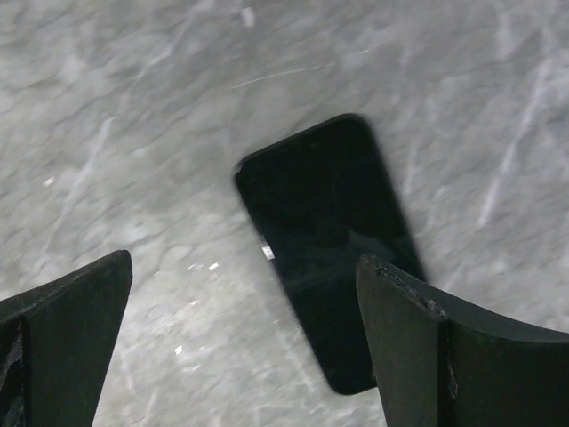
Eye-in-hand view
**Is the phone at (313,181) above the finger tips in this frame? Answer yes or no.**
yes

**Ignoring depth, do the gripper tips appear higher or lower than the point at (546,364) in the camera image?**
higher

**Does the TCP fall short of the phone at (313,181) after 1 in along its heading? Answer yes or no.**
yes

